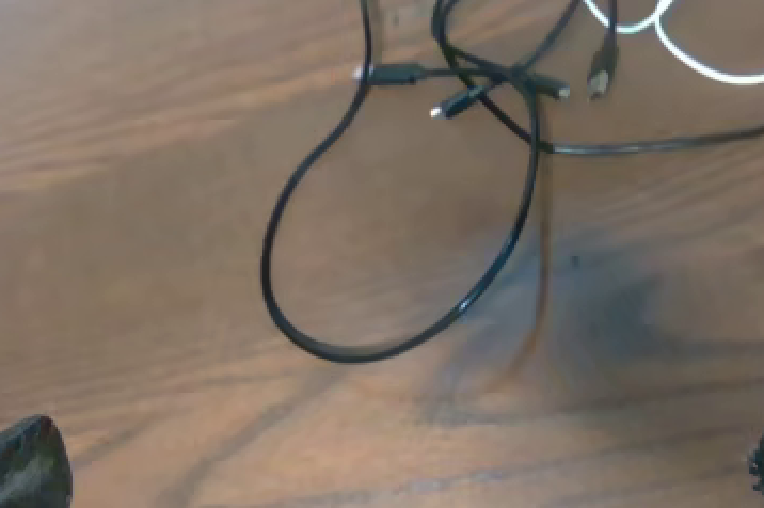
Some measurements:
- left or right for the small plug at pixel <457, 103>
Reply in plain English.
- That's right.
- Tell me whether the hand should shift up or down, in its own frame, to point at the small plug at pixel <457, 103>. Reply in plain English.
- It's down in the gripper's frame.
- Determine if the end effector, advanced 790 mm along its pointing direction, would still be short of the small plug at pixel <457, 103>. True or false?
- False.
